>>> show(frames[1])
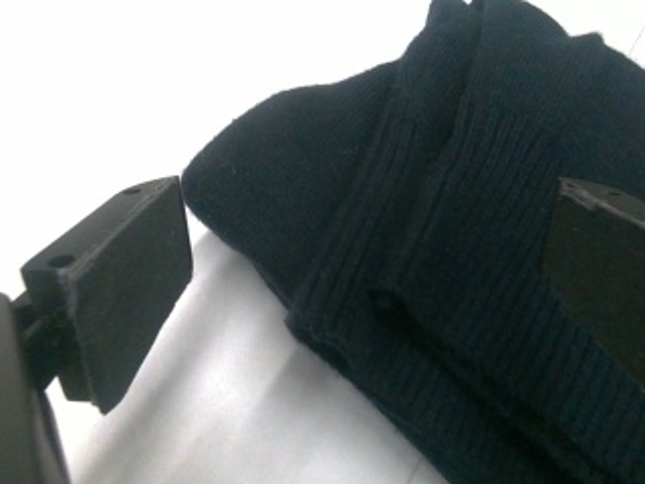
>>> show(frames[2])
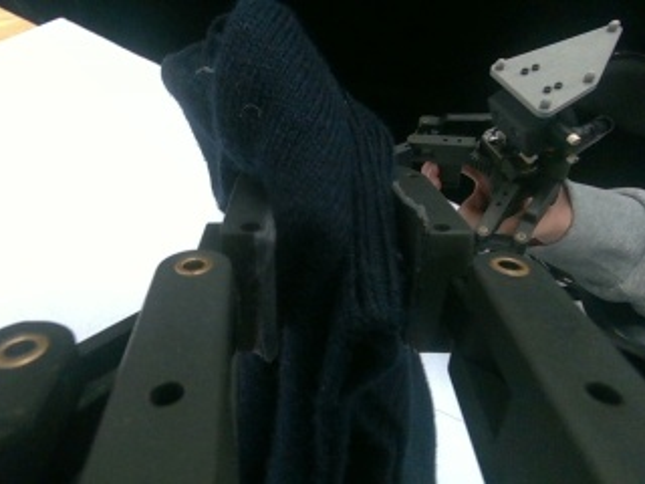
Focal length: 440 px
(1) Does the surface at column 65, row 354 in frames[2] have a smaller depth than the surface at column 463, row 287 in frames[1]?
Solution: Yep.
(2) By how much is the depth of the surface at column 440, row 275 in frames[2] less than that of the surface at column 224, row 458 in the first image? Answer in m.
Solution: 0.028 m.
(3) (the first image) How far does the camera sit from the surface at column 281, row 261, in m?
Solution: Around 0.105 m.
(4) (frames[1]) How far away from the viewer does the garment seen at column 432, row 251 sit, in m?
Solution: Around 0.104 m.
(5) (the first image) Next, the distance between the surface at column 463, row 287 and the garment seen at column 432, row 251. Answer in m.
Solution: Around 0.013 m.
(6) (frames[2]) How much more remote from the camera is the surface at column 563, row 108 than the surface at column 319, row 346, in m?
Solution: Around 0.158 m.
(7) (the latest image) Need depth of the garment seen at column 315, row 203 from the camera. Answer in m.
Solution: Around 0.088 m.
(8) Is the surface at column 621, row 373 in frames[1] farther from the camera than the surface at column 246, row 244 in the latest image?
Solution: Yep.
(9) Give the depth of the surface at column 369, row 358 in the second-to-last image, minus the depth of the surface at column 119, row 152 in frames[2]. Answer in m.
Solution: -0.240 m.
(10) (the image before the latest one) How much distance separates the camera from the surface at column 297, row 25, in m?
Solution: Around 0.180 m.
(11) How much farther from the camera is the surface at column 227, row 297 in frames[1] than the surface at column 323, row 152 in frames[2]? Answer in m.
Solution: 0.041 m.
